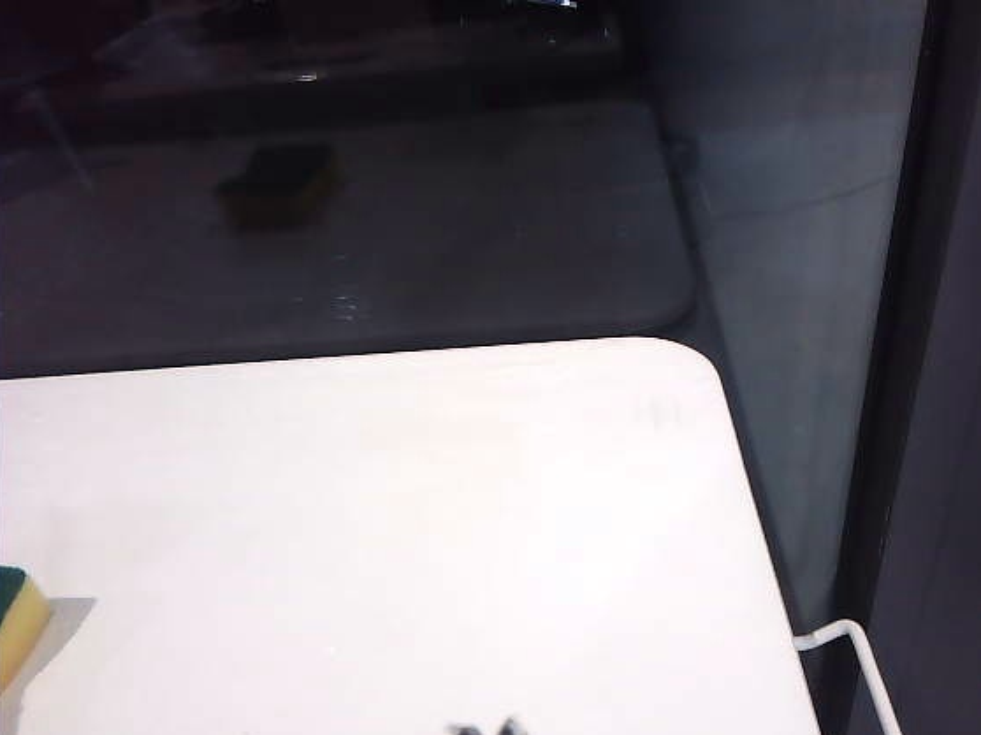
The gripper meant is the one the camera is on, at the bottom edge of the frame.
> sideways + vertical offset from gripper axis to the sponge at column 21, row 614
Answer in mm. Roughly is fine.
Left by 207 millimetres, down by 147 millimetres
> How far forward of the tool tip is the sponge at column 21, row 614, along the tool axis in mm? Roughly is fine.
About 161 millimetres
